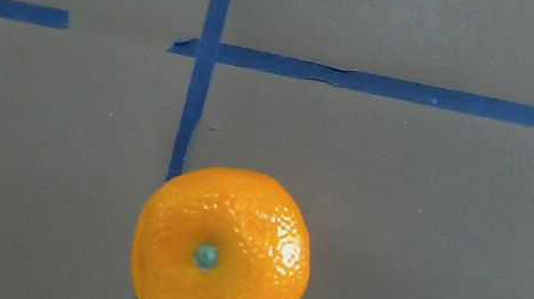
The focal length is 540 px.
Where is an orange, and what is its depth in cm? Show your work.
Location: (219, 263)
Endpoints: (132, 256), (309, 256)
Size in the image = 309 - 132 = 177 px
Real size ≈ 7.0 cm
Distance from the camera = focal length × real size / size in the image = 540 × 7.0 / 177 = 21.4 cm
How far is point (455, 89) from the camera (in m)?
0.260
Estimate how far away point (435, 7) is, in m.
0.264
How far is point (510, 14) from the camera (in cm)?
26.2
